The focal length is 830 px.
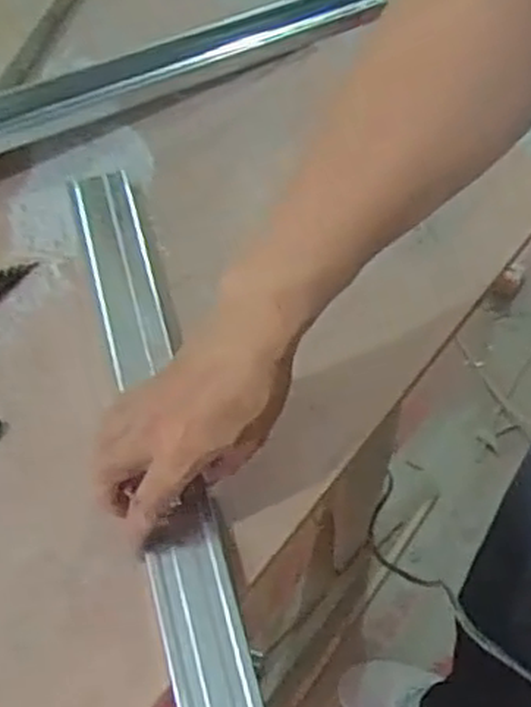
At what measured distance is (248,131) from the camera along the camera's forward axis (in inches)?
28.14

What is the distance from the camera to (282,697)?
3.823ft

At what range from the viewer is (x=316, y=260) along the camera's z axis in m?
0.44

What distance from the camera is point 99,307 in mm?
625

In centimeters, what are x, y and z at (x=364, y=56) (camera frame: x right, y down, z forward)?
(8.9, -26.4, 76.2)

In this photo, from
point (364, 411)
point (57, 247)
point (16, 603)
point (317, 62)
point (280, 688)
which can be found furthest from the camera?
point (280, 688)

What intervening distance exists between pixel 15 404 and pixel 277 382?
0.21 meters

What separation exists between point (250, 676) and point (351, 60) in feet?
1.77

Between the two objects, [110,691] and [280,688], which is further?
[280,688]

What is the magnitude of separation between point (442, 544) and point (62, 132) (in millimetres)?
886

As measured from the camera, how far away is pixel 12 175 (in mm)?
676

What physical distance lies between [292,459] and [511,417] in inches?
35.53

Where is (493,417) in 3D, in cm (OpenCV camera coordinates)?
(39.5, 11.1, 141.4)

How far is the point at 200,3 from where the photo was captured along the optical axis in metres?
0.94

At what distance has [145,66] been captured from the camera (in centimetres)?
73.5

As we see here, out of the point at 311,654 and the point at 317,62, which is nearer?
the point at 317,62

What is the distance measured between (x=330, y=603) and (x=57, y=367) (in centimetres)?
76.7

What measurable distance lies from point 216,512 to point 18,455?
0.459 ft

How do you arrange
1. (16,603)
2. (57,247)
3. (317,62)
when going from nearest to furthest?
(16,603), (57,247), (317,62)

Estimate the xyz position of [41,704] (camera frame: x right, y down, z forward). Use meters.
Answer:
(-0.131, 0.206, 0.476)

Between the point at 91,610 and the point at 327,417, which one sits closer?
the point at 91,610

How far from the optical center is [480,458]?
1.38 m

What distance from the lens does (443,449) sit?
4.507 ft
